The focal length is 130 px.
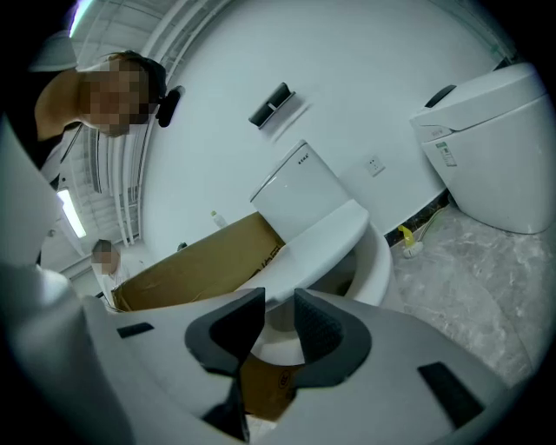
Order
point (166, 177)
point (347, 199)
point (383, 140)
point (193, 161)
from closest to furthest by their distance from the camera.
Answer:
point (347, 199)
point (383, 140)
point (193, 161)
point (166, 177)

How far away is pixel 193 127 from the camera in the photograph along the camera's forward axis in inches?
34.35

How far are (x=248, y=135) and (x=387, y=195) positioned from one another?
34.80 inches

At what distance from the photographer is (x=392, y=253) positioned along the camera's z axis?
59.5 centimetres

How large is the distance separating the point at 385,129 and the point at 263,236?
0.805 meters

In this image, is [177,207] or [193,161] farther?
[177,207]

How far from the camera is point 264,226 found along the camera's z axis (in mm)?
624

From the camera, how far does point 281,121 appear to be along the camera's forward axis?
0.641 meters

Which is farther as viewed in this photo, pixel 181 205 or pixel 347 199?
pixel 181 205

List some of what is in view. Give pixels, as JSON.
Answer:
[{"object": "lid", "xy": [321, 235]}]

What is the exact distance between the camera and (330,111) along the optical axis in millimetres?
537

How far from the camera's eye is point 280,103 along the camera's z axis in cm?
59.4

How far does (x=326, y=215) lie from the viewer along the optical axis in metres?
0.483

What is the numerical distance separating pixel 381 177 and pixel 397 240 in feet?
1.220

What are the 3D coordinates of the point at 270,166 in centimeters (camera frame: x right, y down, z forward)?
(-5.6, -34.4, 75.6)

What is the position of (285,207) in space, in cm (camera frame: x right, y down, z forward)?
(2.3, -6.6, 54.1)

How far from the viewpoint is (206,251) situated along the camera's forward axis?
0.351 m

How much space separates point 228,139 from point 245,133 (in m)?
0.152
